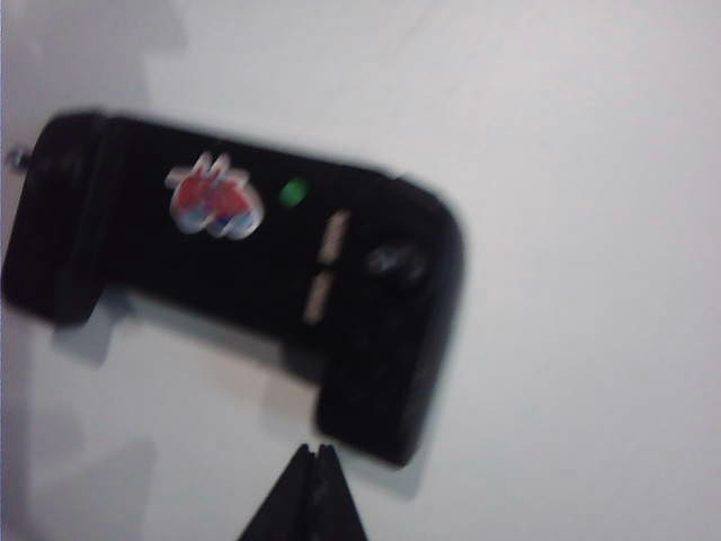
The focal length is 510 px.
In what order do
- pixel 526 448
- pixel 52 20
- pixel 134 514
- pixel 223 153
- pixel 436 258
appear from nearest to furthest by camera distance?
pixel 436 258
pixel 526 448
pixel 223 153
pixel 134 514
pixel 52 20

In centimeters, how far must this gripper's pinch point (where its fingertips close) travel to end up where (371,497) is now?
14.9

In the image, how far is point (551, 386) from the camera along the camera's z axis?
0.21 meters

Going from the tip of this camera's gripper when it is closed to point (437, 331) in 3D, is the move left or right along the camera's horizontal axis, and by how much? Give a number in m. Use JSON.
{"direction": "right", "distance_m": 0.035}

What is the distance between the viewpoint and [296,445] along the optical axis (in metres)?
0.24

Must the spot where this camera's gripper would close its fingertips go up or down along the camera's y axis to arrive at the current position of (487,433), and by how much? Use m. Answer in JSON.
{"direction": "down", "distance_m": 0.031}

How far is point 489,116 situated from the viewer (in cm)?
22.0

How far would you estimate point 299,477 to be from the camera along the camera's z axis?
0.288 ft

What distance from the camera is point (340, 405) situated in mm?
199

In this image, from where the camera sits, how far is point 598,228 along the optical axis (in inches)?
8.00

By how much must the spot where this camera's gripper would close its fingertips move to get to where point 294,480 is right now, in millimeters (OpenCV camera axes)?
(-3, -1, -9)

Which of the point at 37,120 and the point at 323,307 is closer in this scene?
the point at 323,307

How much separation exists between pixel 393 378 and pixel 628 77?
0.15 metres

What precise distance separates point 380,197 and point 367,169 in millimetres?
14

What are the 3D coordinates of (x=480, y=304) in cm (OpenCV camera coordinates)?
(4.8, 1.5, 21.7)

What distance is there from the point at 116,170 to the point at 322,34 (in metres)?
0.12

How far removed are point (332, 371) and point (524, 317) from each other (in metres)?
0.08

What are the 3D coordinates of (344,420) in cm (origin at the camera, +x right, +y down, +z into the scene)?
(-0.9, 5.9, 19.7)

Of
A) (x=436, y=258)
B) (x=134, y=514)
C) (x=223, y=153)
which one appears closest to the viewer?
(x=436, y=258)

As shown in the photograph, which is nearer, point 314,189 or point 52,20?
point 314,189

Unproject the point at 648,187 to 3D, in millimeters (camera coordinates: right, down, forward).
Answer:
(108, -31, 198)

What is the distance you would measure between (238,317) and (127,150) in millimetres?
97

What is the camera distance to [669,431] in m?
0.19

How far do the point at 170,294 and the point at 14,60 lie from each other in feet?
0.69

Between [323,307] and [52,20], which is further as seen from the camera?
[52,20]

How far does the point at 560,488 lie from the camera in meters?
0.20

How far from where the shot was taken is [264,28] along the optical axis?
0.852ft
